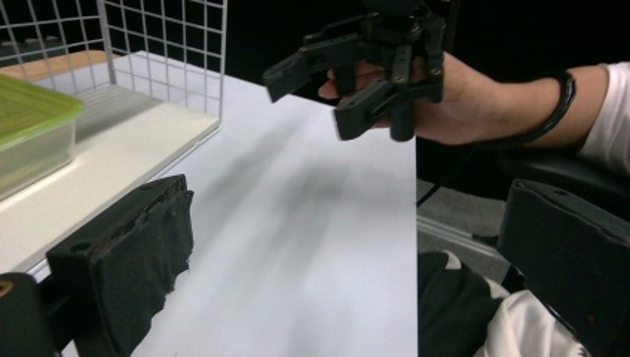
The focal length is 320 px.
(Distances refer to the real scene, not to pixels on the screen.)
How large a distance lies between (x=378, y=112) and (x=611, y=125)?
0.909ft

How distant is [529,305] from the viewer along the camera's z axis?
256 millimetres

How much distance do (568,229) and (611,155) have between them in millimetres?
351

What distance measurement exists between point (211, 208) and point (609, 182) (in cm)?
38.6

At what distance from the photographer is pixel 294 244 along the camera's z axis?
0.888ft

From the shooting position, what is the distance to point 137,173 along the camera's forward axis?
283 mm

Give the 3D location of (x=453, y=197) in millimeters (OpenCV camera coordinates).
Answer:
(617, 84, 1409)

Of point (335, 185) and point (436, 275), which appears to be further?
point (335, 185)

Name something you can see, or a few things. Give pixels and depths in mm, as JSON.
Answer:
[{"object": "container", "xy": [28, 127], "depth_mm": 221}]

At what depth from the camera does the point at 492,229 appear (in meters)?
1.271

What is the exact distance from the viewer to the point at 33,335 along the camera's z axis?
0.045 metres

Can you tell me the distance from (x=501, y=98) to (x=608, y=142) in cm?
13.4

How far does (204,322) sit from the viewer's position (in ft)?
0.659

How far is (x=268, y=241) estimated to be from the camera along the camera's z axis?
0.876 feet

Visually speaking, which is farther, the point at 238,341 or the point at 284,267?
the point at 284,267

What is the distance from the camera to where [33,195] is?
0.778 feet

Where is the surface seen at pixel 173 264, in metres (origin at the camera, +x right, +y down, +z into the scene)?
(-0.033, 0.020, 0.074)

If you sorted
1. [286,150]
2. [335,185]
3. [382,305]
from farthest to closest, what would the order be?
[286,150], [335,185], [382,305]
